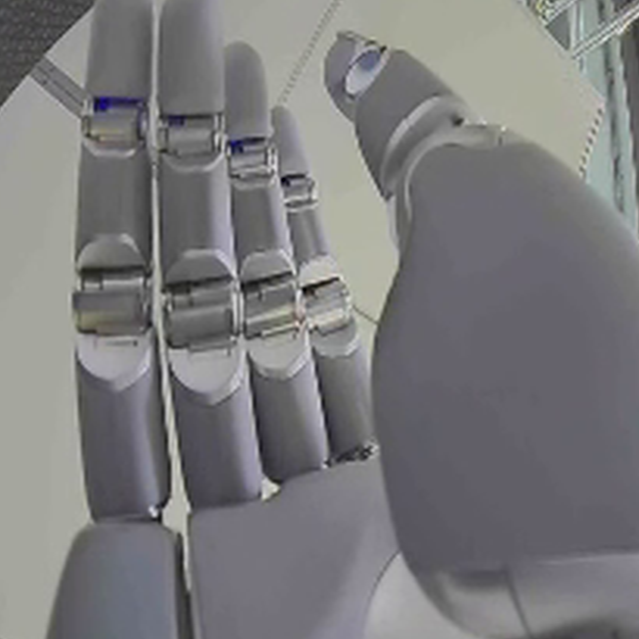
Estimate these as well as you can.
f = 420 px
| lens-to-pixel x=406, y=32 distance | 915 mm |
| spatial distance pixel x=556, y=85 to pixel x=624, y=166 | 1112 mm |
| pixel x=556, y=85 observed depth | 1011 mm |
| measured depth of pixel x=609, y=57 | 1765 mm |
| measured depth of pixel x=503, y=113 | 1005 mm |
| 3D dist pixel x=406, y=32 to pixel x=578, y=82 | 584 mm |
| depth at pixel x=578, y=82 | 1016 mm |
